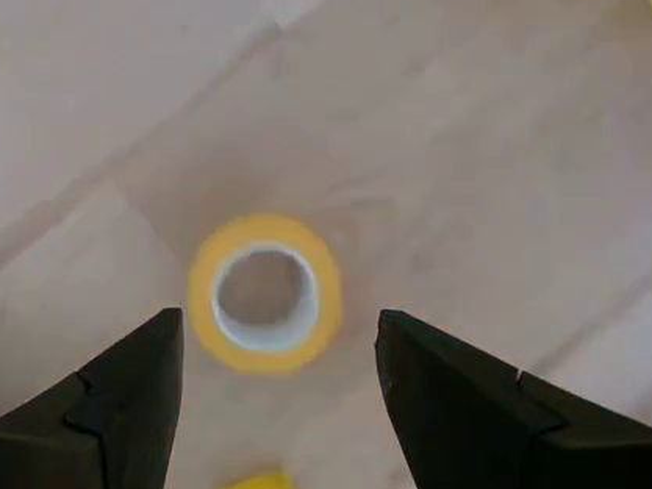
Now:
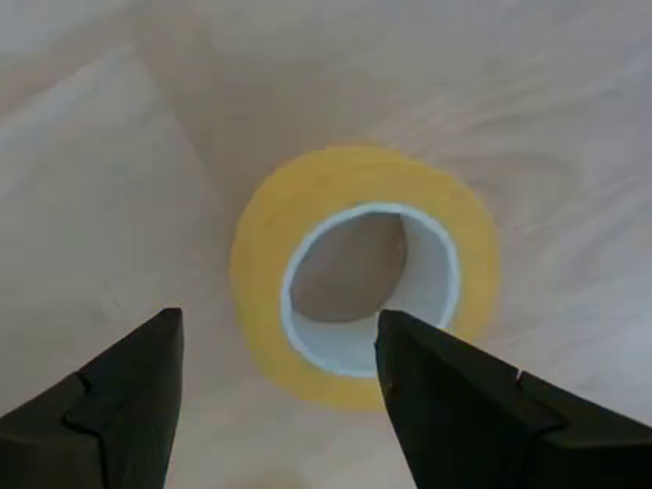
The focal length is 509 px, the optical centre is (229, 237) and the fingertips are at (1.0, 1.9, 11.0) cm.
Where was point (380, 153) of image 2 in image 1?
[267, 215]
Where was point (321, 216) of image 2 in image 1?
[227, 251]
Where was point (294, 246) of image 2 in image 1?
[214, 272]
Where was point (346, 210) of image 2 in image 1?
[242, 247]
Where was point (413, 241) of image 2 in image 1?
[295, 269]
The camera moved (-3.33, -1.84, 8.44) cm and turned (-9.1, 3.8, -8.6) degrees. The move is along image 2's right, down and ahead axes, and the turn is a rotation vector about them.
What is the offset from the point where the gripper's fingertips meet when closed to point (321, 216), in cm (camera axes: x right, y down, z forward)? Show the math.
In image 1: (227, 251)
Lens distortion: small
With the camera's turn undone = (227, 251) rotated by (9.1, -3.8, 8.6) degrees = (197, 167)
Parallax in x = 197 - 321 = -124 px
Pixels from centre = 197 - 229 = -32 px
Depth = (focal length * move right - pixels from centre * move ahead) / parallax = (509 * (-3.33) - (-32) * 8.44) / (-124) = (-1694.97 - (-270.08)) / (-124) = -1424.89 / (-124) = 11.5 cm
Right of the camera = (x - centre x) * depth / focal length = (321 - 229) * 11.5 / 509 = 2.1 cm
Down from the camera = (y - centre y) * depth / focal length = (216 - 237) * 11.5 / 509 = -0.5 cm
Offset = (right, down, depth) - fingertips = (2.1, -0.5, 11.5) - (1.0, 1.9, 11.0) = (1.1, -2.4, 0.5) cm
Is that point where the fingertips would close? no
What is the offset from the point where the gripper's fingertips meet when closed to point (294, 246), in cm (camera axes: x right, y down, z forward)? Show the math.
In image 1: (214, 272)
Lens distortion: small
With the camera's turn undone = (214, 272) rotated by (9.1, -3.8, 8.6) degrees = (181, 186)
Parallax in x = 181 - 294 = -113 px
Pixels from centre = 181 - 229 = -48 px
Depth = (focal length * move right - pixels from centre * move ahead) / parallax = (509 * (-3.33) - (-48) * 8.44) / (-113) = (-1694.97 - (-405.12)) / (-113) = -1289.85 / (-113) = 11.4 cm
Right of the camera = (x - centre x) * depth / focal length = (294 - 229) * 11.4 / 509 = 1.5 cm
Down from the camera = (y - centre y) * depth / focal length = (246 - 237) * 11.4 / 509 = 0.2 cm
Offset = (right, down, depth) - fingertips = (1.5, 0.2, 11.4) - (1.0, 1.9, 11.0) = (0.5, -1.7, 0.4) cm
Is that point where the fingertips would close? maybe
